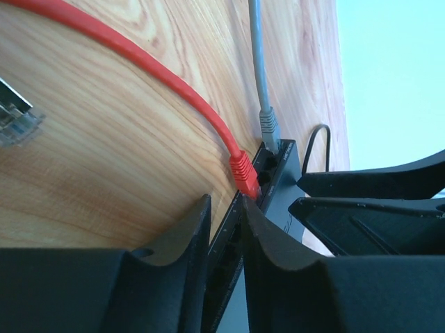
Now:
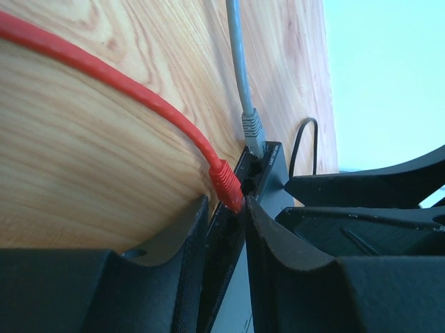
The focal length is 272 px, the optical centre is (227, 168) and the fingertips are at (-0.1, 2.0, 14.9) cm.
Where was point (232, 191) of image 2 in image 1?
[249, 180]
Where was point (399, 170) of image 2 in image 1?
[407, 168]
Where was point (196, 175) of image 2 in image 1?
[217, 164]
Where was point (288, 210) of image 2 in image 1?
[300, 200]
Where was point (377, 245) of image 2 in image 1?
[385, 234]
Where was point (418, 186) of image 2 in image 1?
[426, 184]
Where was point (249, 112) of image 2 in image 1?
[266, 109]
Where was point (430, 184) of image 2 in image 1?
[438, 182]
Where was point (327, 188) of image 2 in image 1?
[337, 184]
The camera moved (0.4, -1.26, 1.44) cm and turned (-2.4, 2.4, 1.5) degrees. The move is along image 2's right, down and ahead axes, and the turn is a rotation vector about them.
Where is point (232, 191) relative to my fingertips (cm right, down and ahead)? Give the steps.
Same point in image 1: (249, 180)
Lens distortion: small
Without the rotation = (249, 180) rotated by (2.4, -2.4, -1.5) degrees = (238, 168)
Shift in y = 168 − 191 = -23 px
Pixels from centre = 168 − 168 = 0 px
Depth = (focal length × move down − pixels from centre × move ahead) ÷ shift = (272 × (-1.26) − 0 × 1.44) ÷ (-23) = (-342.72 − 0) ÷ (-23) = -342.72 ÷ (-23) = 14.9 cm
Right of the camera = (x − centre x) × depth ÷ focal length = (232 − 227) × 14.9 ÷ 272 = 0.3 cm
Down from the camera = (y − centre y) × depth ÷ focal length = (191 − 168) × 14.9 ÷ 272 = 1.3 cm
From the fingertips = (right, down, depth) − fingertips = (0.3, 1.3, 14.9) − (-0.1, 2.0, 14.9) = (0.4, -0.7, 0.0) cm
Would closing now pinch that exact spot? maybe
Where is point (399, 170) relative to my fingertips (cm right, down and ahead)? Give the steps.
Same point in image 1: (407, 168)
Lens distortion: small
Without the rotation = (407, 168) rotated by (2.4, -2.4, -1.5) degrees = (391, 152)
Shift in y = 152 − 170 = -18 px
Pixels from centre = 152 − 168 = -16 px
Depth = (focal length × move down − pixels from centre × move ahead) ÷ shift = (272 × (-1.26) − (-16) × 1.44) ÷ (-18) = (-342.72 − (-23.04)) ÷ (-18) = -319.68 ÷ (-18) = 17.8 cm
Right of the camera = (x − centre x) × depth ÷ focal length = (399 − 227) × 17.8 ÷ 272 = 11.3 cm
Down from the camera = (y − centre y) × depth ÷ focal length = (170 − 168) × 17.8 ÷ 272 = 0.1 cm
From the fingertips = (right, down, depth) − fingertips = (11.3, 0.1, 17.8) − (-0.1, 2.0, 14.9) = (11.4, -1.9, 2.9) cm
Would closing now pinch that exact spot? no
